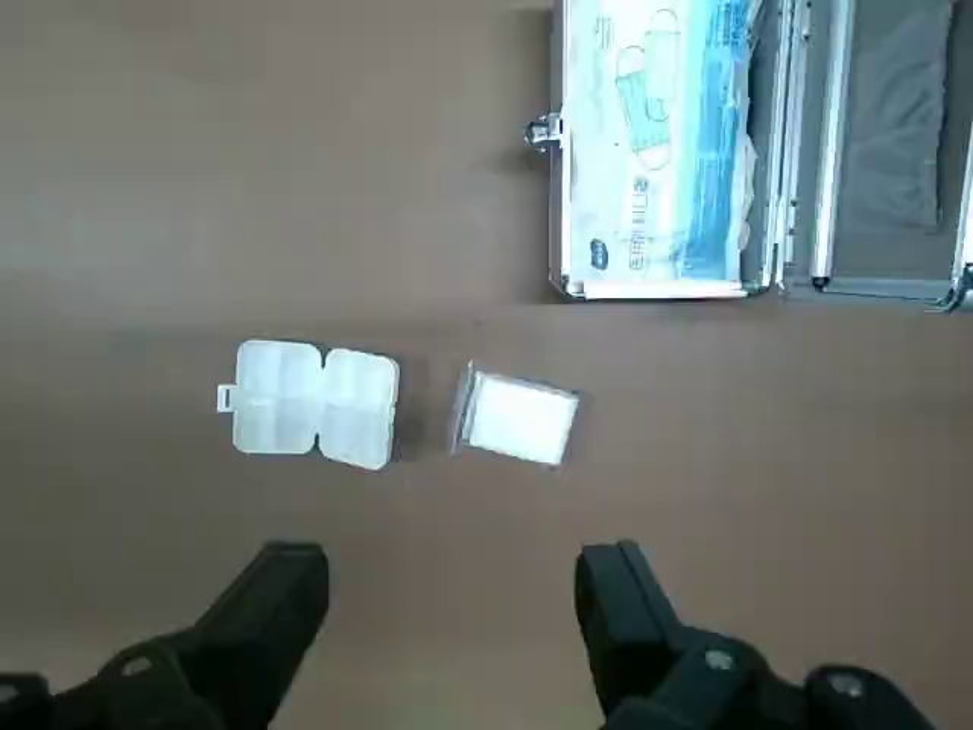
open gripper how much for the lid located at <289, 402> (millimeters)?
Probably around 104 mm.
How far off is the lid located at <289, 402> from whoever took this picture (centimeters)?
56.6 cm or so.
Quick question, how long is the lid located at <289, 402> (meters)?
Roughly 0.166 m.
